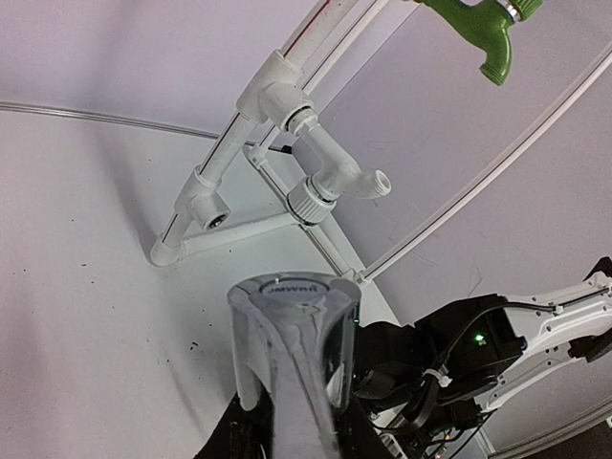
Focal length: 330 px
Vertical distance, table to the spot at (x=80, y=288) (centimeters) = 0.0
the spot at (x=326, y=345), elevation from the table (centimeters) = 33.2
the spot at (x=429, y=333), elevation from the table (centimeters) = 24.3
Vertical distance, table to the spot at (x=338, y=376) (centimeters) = 32.8
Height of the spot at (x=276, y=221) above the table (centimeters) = 1.8
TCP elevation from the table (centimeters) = 29.6
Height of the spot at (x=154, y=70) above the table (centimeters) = 10.7
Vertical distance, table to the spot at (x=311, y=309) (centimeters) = 33.3
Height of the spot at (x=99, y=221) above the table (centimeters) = 0.0
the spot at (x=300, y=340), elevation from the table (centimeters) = 33.1
